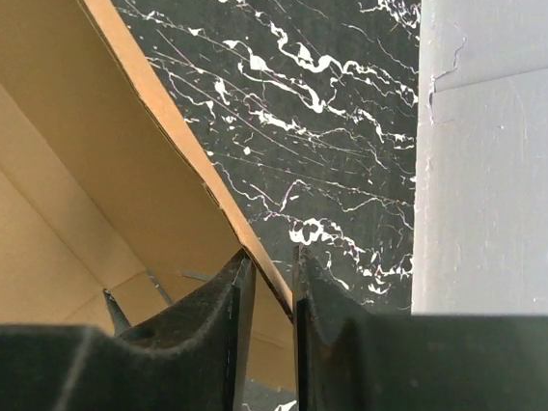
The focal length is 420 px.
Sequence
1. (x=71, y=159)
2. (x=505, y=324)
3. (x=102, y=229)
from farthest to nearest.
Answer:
1. (x=102, y=229)
2. (x=71, y=159)
3. (x=505, y=324)

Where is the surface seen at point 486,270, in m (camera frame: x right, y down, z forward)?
(0.241, 0.074, 0.462)

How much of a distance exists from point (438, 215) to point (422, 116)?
0.13 metres

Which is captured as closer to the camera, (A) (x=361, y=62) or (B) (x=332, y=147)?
(B) (x=332, y=147)

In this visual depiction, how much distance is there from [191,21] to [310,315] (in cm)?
30.8

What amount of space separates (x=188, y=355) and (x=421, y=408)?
0.100 ft

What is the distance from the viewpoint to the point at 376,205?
46.7 centimetres

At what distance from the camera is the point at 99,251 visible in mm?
243

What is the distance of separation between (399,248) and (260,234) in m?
0.21

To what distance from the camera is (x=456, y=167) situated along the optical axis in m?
0.51

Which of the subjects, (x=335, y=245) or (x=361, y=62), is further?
(x=361, y=62)

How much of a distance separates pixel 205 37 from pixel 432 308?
0.39 m

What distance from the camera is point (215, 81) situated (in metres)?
0.34

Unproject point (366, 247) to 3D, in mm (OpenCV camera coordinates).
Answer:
(100, 45, 450)

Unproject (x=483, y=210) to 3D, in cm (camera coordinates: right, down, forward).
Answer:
(24.4, 0.6, 47.4)

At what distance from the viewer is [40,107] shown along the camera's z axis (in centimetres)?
18.4

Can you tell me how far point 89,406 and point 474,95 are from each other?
1.836 feet

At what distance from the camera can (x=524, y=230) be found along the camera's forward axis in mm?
438

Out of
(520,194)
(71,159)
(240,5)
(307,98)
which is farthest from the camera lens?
(520,194)

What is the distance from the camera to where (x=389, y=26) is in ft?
1.63

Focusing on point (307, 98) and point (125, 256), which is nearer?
point (125, 256)

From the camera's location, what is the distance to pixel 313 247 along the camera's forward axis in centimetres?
40.1

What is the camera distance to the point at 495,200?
0.47 meters
